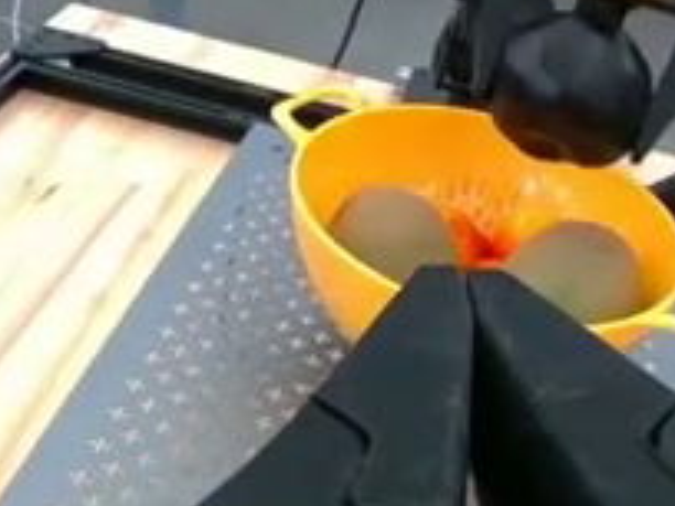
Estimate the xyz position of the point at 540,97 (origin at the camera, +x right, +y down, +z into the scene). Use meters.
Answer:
(0.071, -0.054, 0.368)

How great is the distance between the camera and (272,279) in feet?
1.499

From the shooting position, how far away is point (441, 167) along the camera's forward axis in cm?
45.8

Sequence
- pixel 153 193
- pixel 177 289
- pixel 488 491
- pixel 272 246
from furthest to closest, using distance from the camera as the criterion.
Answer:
pixel 153 193 > pixel 272 246 > pixel 177 289 > pixel 488 491

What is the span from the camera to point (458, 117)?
454 mm

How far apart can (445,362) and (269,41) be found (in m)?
3.050

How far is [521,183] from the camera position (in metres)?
0.455

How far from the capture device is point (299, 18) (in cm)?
324.0

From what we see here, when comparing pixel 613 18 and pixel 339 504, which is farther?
pixel 613 18

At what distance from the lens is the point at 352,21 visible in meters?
3.024

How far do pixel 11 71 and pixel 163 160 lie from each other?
156 mm

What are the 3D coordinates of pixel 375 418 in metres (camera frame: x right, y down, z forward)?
(0.003, 0.011, 0.074)

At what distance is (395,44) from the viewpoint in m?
3.171

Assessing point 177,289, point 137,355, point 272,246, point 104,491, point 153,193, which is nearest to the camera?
point 104,491

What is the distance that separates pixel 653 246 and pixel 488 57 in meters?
0.097

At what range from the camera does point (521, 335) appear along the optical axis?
8.9cm

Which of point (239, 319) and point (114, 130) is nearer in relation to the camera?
point (239, 319)

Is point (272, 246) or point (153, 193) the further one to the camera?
point (153, 193)

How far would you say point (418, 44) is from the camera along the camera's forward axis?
10.534 ft

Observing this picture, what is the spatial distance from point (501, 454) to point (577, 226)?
34.2cm

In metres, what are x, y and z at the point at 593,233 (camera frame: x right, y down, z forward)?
(0.100, -0.008, 0.415)

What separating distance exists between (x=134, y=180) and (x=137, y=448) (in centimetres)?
44.5

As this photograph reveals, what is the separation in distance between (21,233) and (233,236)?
0.924ft
